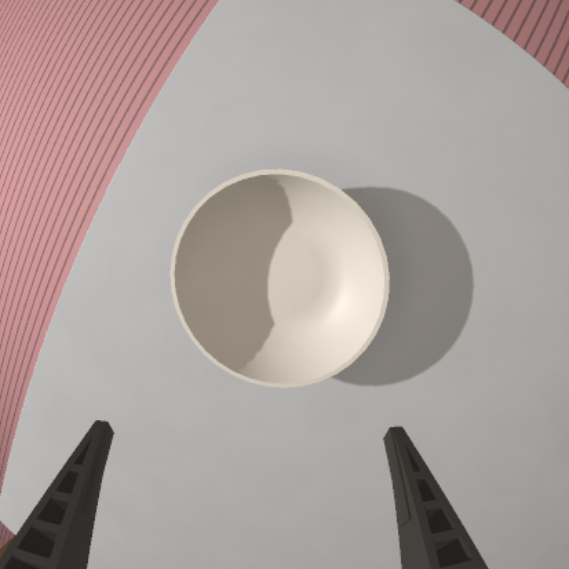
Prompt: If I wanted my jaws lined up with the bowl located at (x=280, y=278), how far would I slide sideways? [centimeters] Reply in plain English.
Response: Laterally, the bowl located at (x=280, y=278) lies away from the gripper tips by 2.0 cm to the right.

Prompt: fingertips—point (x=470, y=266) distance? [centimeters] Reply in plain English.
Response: Right now, point (x=470, y=266) is 19.2 cm from the gripper tips.

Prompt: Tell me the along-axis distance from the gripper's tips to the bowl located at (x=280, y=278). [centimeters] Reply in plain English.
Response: The fingertips would come level with the bowl located at (x=280, y=278) after a forward move of 14.1 cm.

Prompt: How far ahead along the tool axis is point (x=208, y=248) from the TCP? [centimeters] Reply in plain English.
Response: For the fingertips to be even with point (x=208, y=248), the arm must advance 14.9 cm.

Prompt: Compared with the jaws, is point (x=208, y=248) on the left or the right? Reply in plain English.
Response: Aligning the TCP with point (x=208, y=248) requires a shift to the left.

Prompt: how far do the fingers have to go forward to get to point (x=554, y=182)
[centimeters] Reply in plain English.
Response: In the gripper's forward direction, the gap from the tips to point (x=554, y=182) measures 13.4 cm.

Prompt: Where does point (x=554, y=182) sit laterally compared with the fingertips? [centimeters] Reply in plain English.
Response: Centering the tool tip on point (x=554, y=182) calls for a sideways translation of 21.0 cm to the right.

